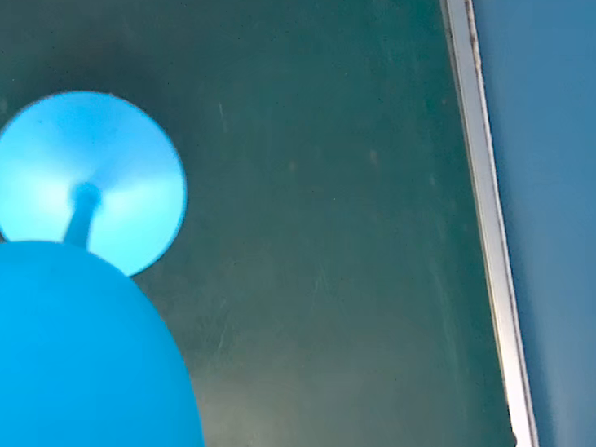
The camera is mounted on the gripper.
When you look at this picture and think about how far things are from the camera, which would you say is nearer, the spot at (106, 73) or the spot at (378, 298)? the spot at (106, 73)
Give an estimate of the distance between the spot at (174, 112) and the spot at (378, 298). (in cm) 12.4 cm
Need depth of the spot at (378, 163) from the camera. (in cm) 26.2 cm
How far is the spot at (174, 112) from me, looking through this camera in cm? 23.0 cm
How do the spot at (522, 278) and the spot at (48, 124) compare, which is closer to the camera? the spot at (48, 124)
